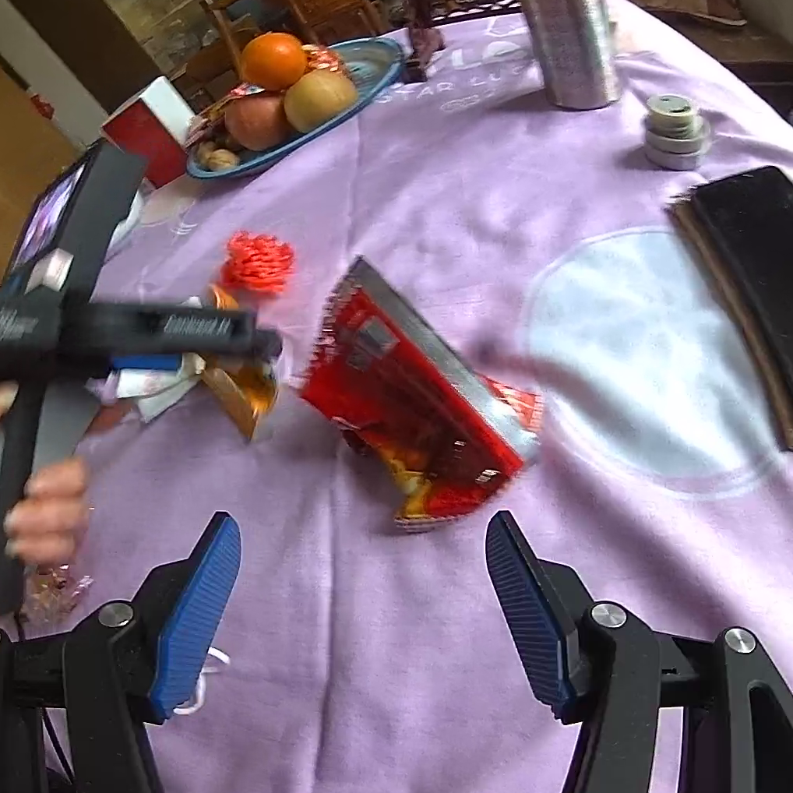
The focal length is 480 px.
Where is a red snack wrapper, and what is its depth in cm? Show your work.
Location: (451, 432)
Edge pixels: (318, 342), (502, 487)
Apparent size = √((502 - 318)² + (487 - 342)²) = 234 px
Actual size ≈ 10.0 cm
Distance = focal length × actual size / apparent size = 480 × 10.0 / 234 = 20.5 cm
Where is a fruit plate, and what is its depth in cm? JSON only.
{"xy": [373, 60], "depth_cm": 51.4}
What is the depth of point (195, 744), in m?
0.194
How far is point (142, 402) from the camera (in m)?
0.349
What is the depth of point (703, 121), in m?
0.246
